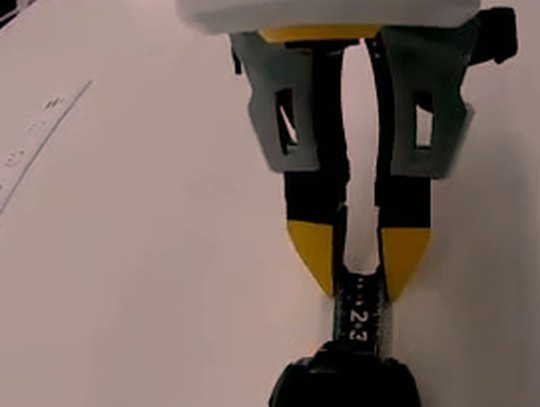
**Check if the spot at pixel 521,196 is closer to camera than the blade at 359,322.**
nope

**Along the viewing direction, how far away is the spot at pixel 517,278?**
approx. 187 mm

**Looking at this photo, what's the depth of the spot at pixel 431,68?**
approx. 133 mm

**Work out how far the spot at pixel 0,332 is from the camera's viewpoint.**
approx. 232 mm

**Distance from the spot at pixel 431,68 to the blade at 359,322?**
approx. 112 mm

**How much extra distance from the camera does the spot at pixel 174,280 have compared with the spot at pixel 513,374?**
approx. 72 mm

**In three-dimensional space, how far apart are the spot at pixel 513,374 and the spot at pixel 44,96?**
approx. 526 mm

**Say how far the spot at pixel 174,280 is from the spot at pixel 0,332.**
approx. 136 mm

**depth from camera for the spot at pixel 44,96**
approx. 445 mm

